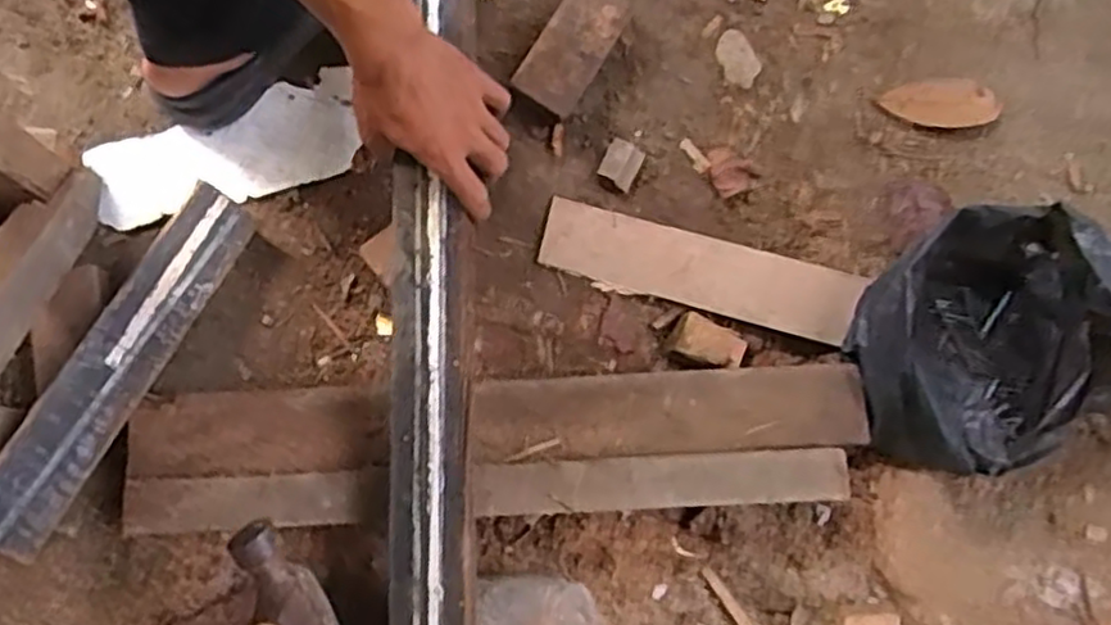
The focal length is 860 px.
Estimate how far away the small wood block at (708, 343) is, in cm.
70.0
